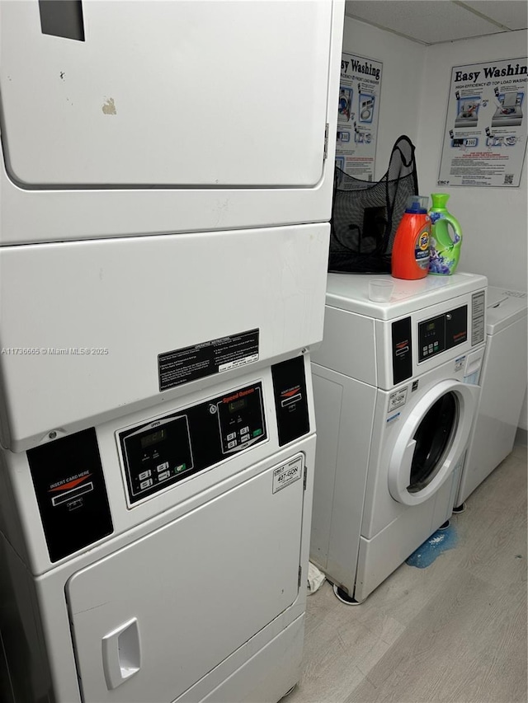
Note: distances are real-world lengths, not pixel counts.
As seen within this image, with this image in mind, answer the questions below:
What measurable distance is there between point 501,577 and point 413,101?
7.59ft

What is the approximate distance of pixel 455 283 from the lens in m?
1.80

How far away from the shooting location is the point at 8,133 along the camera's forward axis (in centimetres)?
66

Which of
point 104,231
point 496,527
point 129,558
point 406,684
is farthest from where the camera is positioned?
point 496,527

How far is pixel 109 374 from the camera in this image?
33.3 inches

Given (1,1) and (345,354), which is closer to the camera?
(1,1)

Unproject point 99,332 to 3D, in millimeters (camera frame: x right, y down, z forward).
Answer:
(-269, -31, 816)

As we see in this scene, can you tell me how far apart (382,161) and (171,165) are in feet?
6.54

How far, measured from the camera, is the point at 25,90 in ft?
2.14

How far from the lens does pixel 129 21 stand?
722 millimetres

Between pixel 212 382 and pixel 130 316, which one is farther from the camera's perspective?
pixel 212 382

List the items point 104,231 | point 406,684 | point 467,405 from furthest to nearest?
point 467,405
point 406,684
point 104,231

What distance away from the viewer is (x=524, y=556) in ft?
6.95

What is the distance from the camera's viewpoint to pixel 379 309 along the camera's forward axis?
1.49 m

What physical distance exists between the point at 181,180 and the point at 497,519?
2.22m

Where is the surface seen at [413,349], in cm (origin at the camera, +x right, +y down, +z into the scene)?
(48, -1, 160)

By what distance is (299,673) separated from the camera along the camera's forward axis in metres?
1.55

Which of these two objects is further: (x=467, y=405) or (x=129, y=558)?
(x=467, y=405)

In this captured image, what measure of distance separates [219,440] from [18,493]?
411 millimetres

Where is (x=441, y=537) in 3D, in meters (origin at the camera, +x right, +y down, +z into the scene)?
(0.79, 0.83, 2.21)

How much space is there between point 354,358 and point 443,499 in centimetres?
94

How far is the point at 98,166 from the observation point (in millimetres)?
744

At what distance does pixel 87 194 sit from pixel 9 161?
112mm
